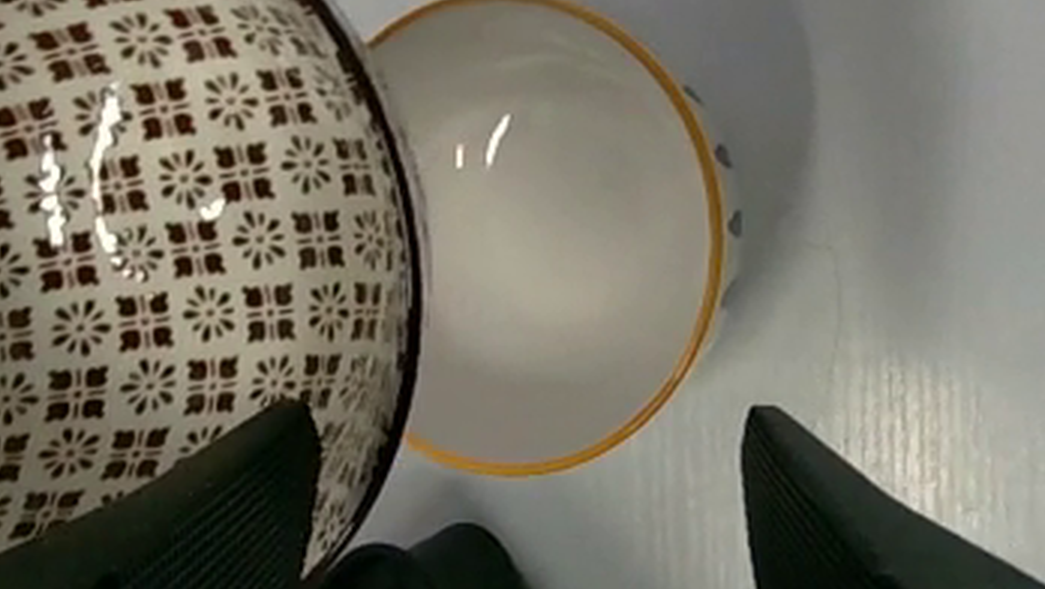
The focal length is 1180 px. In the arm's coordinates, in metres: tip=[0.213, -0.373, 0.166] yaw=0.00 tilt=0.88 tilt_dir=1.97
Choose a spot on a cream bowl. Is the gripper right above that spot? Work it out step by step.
Cream bowl: pixel (548, 223)
Spot straight below the gripper: (830, 311)
Offset right in the image ≈ -0.078 m
Offset up in the image ≈ 0.020 m
Image right, in the arm's axes = (cos(yaw), sin(yaw)) = (cos(0.00), sin(0.00)) = (1.000, 0.000)
Image up, in the arm's axes = (-sin(yaw), cos(yaw)) = (0.000, 1.000)
Move = offset right × image right + offset up × image up = -0.078 × (1.000, 0.000) + 0.020 × (0.000, 1.000) = (-0.078, 0.020) m
New position = tip + move = (0.213, -0.373) + (-0.078, 0.020) = (0.135, -0.353) m
Length of the move = √((-0.078)² + 0.020²) = 0.081 m
Lined up (within 0.02 m)? 0.081 ≥ 0.02, so no
